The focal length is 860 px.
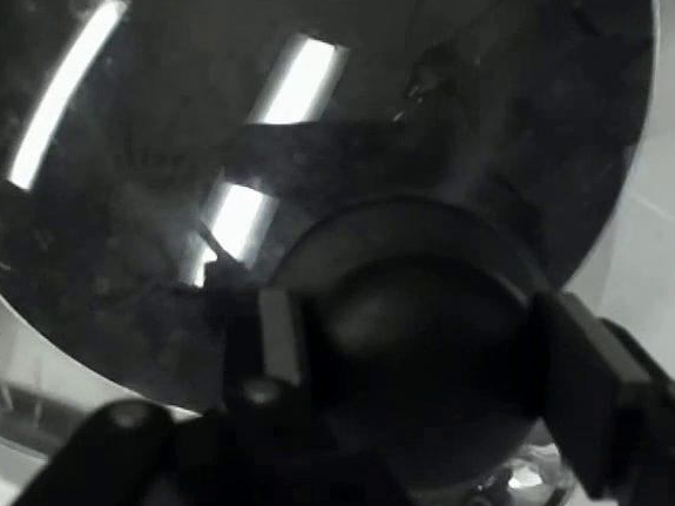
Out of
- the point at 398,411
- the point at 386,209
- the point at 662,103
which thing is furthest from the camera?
the point at 662,103

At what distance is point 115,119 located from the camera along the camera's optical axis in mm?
208

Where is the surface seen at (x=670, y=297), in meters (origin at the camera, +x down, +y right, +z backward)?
(0.021, 0.157, -0.426)

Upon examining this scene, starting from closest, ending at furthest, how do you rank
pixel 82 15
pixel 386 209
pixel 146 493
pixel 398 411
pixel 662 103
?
1. pixel 146 493
2. pixel 398 411
3. pixel 386 209
4. pixel 82 15
5. pixel 662 103

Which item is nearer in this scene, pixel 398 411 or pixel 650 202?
pixel 398 411

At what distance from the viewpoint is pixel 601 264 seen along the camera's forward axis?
16.60 inches

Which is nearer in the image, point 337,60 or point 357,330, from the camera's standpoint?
point 357,330

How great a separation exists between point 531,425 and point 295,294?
53 mm

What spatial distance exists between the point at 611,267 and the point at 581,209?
0.695 ft

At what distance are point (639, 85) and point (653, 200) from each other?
20.9 centimetres

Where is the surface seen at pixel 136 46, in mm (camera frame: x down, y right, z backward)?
(-50, -49, -206)

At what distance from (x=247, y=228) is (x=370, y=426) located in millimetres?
67

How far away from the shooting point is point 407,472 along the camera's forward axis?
0.543ft

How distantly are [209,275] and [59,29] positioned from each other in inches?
2.77

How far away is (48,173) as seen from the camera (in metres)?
0.210

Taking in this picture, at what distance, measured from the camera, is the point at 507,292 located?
0.553ft

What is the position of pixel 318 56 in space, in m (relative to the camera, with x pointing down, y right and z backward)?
(-0.047, -0.005, -0.207)

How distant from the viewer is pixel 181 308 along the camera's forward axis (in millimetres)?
213

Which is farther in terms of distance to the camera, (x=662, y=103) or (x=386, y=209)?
(x=662, y=103)

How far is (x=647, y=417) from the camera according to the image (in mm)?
127

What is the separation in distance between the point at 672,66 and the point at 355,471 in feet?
1.147

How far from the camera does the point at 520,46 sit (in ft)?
0.699

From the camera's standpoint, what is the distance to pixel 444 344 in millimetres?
163
